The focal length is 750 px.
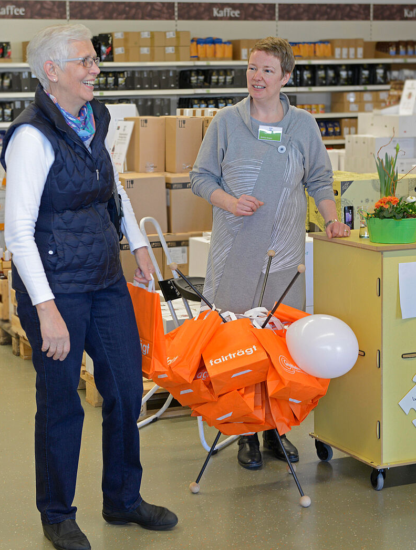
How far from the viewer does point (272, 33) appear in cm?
918

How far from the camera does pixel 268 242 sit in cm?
284

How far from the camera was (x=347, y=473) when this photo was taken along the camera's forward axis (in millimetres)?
2944

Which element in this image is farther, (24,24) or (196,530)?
(24,24)

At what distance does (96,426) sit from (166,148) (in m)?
2.05

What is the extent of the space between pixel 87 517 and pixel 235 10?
7499 millimetres

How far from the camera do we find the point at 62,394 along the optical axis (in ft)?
7.43

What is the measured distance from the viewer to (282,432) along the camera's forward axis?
2.67 meters

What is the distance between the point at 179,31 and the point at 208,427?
579 centimetres

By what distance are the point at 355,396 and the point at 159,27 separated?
6.75m

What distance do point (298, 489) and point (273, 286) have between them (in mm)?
773

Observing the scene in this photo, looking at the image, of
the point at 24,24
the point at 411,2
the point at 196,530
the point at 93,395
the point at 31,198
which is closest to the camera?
the point at 31,198

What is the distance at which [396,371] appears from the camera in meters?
2.69

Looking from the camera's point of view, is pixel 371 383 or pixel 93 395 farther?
pixel 93 395

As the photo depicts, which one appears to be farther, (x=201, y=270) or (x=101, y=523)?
(x=201, y=270)

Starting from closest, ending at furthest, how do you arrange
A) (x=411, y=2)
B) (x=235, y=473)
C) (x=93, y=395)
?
(x=235, y=473), (x=93, y=395), (x=411, y=2)

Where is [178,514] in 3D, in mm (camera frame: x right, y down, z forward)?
(-103, 843, 2633)

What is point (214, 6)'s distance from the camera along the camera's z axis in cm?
879

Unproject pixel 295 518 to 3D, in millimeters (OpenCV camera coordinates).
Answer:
(303, 843, 2593)

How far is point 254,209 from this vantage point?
8.98 ft

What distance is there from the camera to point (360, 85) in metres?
8.95

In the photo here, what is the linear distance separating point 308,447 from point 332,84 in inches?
253

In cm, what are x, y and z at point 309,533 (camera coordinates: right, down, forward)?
(34, 86, 249)
